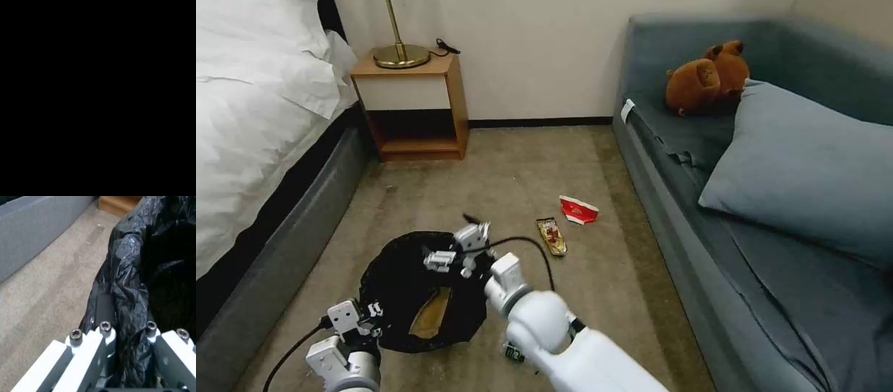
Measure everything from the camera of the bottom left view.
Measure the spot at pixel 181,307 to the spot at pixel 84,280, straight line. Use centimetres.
Roughly 45.4 centimetres in a straight line.

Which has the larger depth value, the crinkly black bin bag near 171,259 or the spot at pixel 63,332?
It would be the spot at pixel 63,332.

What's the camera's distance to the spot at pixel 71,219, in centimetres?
Around 84.9 centimetres.

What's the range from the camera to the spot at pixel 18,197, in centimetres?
Maybe 53.0 centimetres.

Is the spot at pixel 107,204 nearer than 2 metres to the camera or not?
yes

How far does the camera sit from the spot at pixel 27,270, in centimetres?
The depth is 60.7 centimetres.

